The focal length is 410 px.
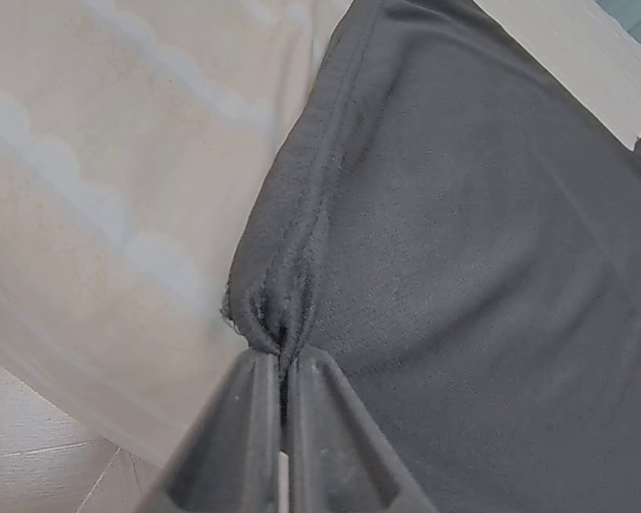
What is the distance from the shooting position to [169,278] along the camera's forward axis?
0.142 m

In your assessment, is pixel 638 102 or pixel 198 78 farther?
pixel 638 102

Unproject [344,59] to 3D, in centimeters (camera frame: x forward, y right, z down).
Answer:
(20.3, 1.4, -10.5)

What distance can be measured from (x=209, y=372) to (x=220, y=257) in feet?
0.142

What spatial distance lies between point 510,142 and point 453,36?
10.7 cm

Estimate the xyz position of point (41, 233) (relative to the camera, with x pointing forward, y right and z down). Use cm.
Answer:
(12.9, -10.0, -0.4)

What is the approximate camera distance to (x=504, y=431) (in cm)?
18.0

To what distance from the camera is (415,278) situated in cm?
18.4

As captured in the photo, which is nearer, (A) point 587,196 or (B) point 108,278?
(B) point 108,278

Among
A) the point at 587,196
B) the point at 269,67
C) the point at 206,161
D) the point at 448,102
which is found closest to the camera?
the point at 206,161

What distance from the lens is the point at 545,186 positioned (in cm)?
28.1

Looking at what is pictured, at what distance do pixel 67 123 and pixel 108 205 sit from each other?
39mm

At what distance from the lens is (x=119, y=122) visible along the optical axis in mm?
146

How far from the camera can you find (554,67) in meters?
0.438

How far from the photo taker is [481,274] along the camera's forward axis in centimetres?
20.7

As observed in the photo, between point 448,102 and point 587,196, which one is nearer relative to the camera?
point 448,102

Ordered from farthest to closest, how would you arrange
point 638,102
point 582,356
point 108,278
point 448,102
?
point 638,102, point 448,102, point 582,356, point 108,278

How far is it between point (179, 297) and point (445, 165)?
163 mm

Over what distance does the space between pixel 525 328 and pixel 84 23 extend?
10.60 inches

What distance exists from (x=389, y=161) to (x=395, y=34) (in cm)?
11.0

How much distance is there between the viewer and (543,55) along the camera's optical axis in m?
0.435

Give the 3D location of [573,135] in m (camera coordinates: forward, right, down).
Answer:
(0.346, 0.244, -0.102)

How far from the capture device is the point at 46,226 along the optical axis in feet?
0.424
